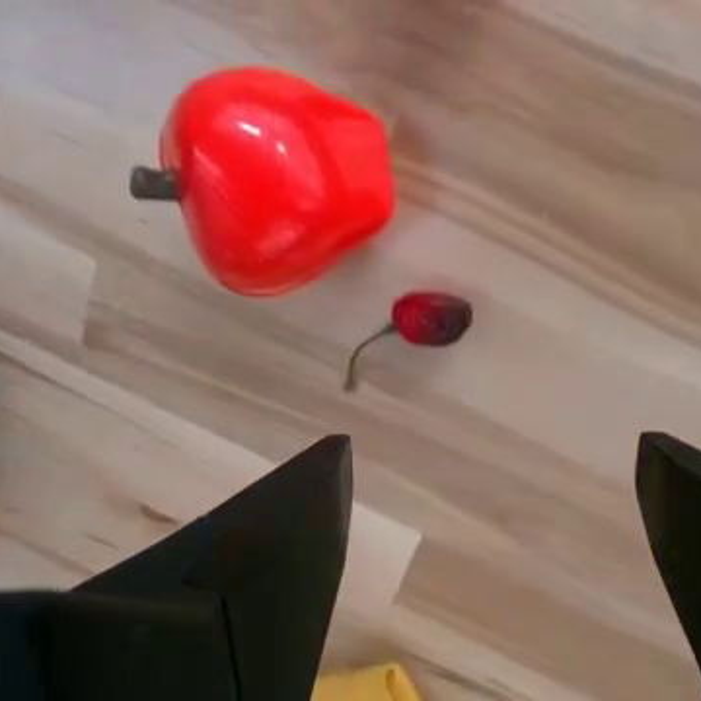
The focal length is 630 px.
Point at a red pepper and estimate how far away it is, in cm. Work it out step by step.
Pixel: (277, 180)
Edge pixels: (187, 86), (348, 251)
Apparent size = √((348 - 187)² + (251 - 86)²) = 231 px
Actual size ≈ 5.5 cm
Distance from the camera = focal length · actual size / apparent size = 630 · 5.5 / 231 = 15.0 cm
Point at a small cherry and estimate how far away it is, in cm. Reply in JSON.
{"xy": [431, 316], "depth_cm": 18.4}
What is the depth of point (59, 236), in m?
0.227
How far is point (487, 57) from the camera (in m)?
0.178
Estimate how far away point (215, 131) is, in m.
0.146
